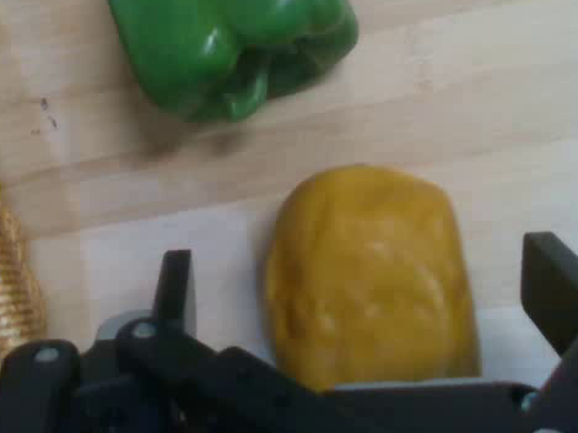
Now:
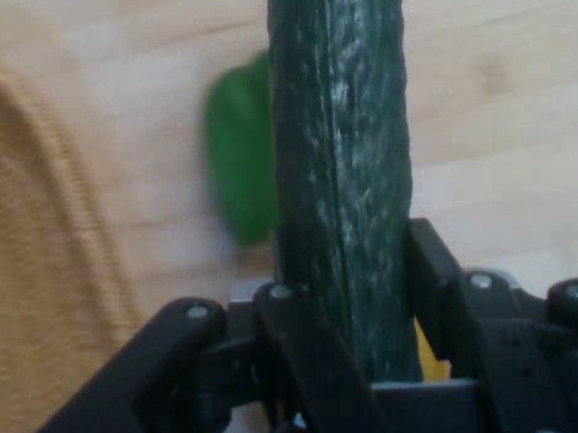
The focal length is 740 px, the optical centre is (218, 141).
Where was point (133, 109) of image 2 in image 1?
out of view
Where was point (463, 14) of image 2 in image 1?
out of view
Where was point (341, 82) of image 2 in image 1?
out of view
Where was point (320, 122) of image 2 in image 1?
out of view
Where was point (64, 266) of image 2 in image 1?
out of view
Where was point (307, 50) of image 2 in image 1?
out of view
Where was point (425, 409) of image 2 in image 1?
on the gripper
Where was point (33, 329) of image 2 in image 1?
out of view
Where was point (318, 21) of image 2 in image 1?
out of view
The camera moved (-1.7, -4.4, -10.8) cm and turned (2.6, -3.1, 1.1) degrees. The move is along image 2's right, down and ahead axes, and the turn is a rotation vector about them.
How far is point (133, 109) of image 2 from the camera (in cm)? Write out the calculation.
Same point in image 1: out of view, so can't triangulate
Depth: about 39.3 cm
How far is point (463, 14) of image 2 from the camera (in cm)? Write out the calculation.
Same point in image 1: out of view, so can't triangulate
Depth: about 36.1 cm
